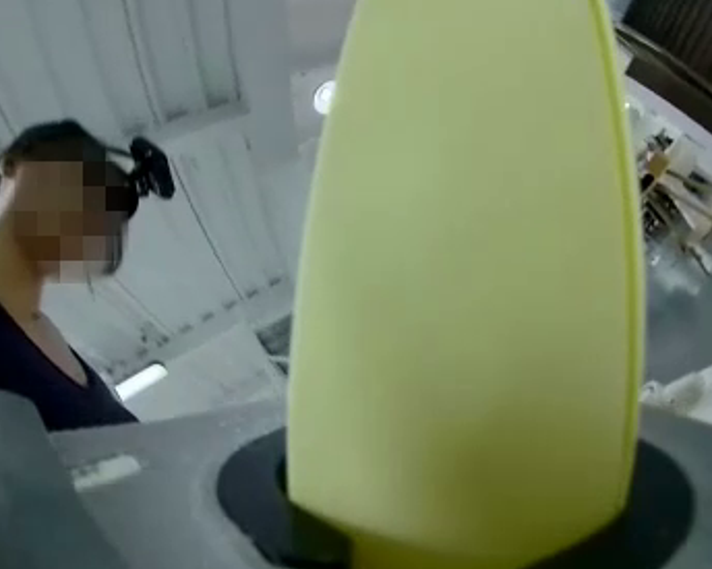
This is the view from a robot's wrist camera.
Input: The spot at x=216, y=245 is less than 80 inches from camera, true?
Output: no
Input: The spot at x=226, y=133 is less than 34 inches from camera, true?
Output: no
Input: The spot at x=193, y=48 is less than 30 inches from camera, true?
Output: no
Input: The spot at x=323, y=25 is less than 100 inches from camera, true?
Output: no
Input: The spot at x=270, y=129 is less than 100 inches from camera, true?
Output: yes
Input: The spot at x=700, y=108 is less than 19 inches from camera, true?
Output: no
